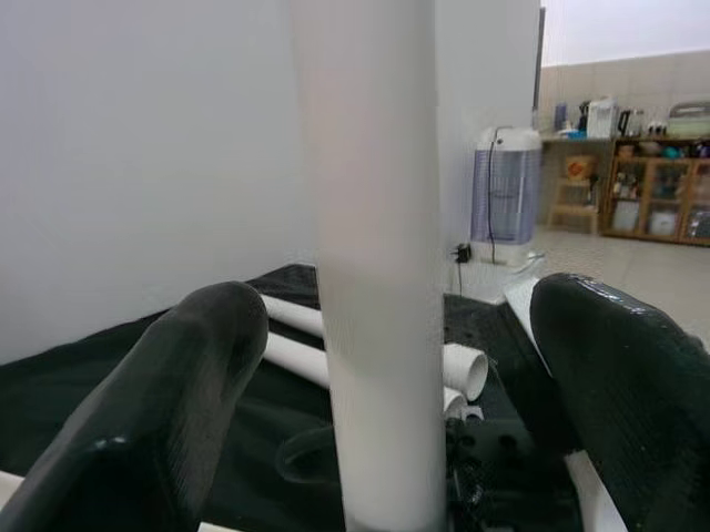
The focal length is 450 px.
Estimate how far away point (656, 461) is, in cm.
6.4
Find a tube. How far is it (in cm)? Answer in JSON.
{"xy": [366, 72], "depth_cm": 8.5}
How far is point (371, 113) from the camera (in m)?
0.088
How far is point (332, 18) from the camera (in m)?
0.082
